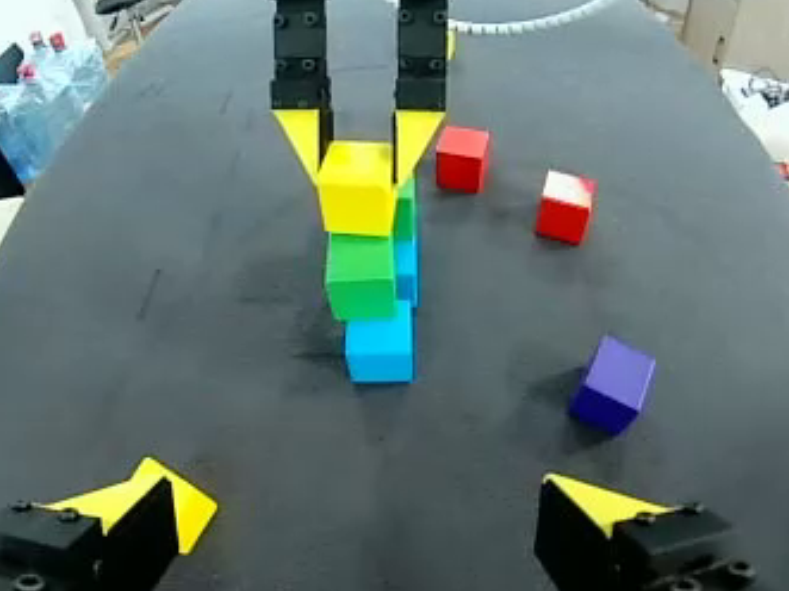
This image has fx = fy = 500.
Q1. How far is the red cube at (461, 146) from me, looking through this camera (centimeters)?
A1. 30.8

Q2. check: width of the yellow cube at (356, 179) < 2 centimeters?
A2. Nope.

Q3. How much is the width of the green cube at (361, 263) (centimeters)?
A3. 3.0

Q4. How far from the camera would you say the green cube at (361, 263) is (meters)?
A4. 0.219

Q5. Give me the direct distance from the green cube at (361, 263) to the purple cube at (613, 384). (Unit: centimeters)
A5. 12.7

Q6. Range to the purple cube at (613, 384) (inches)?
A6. 7.9

